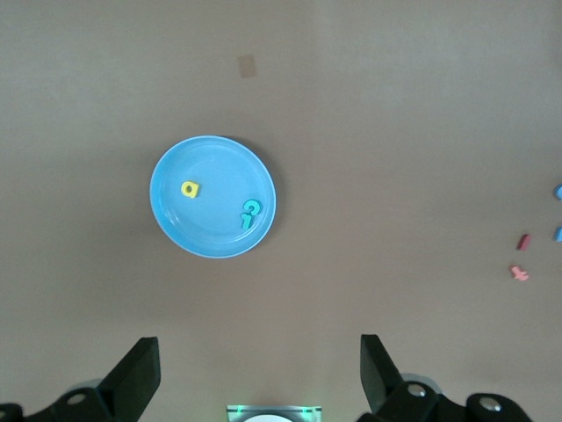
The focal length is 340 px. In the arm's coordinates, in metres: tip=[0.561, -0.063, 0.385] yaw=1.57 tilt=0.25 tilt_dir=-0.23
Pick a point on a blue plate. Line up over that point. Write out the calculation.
Blue plate: at (212, 186)
Where the gripper would land: (291, 171)
Error right in the picture ≈ -0.126 m
Error up in the picture ≈ -0.021 m
Picture right, in the arm's axes = (cos(yaw), sin(yaw)) = (cos(1.57), sin(1.57)) = (0.001, 1.000)
Picture up, in the arm's axes = (-sin(yaw), cos(yaw)) = (-1.000, 0.001)
Move = error right · picture right + error up · picture up = -0.126 · (0.001, 1.000) + (-0.021) · (-1.000, 0.001) = (0.021, -0.126) m
Target = tip + move = (0.561, -0.063) + (0.021, -0.126) = (0.582, -0.189) m
Length of the move = √(0.021² + (-0.126)²) = 0.128 m
Lined up already (within 0.02 m)? 0.128 ≥ 0.02, so no
